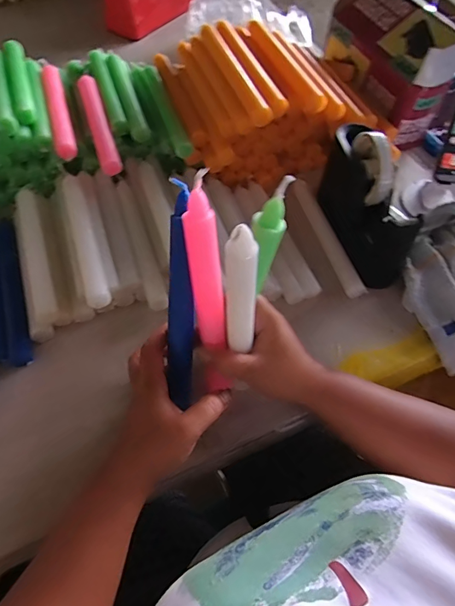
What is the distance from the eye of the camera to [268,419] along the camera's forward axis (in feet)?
1.351

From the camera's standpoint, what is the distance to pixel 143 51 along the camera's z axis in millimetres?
818

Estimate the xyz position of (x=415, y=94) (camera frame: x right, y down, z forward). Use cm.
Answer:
(26.4, -29.2, 55.8)

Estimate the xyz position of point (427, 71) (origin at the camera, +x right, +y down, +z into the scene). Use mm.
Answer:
(276, -319, 549)

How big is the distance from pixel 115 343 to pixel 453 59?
1.927 feet

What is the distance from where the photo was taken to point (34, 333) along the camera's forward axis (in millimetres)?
436

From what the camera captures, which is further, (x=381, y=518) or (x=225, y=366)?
(x=225, y=366)

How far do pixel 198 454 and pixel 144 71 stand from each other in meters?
0.548

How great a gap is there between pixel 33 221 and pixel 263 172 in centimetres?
30.5

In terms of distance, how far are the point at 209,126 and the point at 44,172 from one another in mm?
225

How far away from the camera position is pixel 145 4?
797 mm

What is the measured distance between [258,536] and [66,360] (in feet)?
0.858

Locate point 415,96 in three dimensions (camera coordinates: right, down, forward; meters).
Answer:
(0.265, -0.291, 0.563)

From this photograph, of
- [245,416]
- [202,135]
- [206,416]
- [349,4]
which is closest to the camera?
[206,416]

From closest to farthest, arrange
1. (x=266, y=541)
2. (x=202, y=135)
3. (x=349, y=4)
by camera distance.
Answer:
(x=266, y=541), (x=202, y=135), (x=349, y=4)

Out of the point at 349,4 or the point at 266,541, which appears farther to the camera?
the point at 349,4

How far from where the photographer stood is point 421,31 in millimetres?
574

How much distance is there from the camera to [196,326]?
36.1 cm

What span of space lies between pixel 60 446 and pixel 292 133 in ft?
1.563

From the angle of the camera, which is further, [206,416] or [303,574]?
[206,416]

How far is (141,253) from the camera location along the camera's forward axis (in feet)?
1.553

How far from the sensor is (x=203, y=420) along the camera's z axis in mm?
323

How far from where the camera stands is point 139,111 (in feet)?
1.811
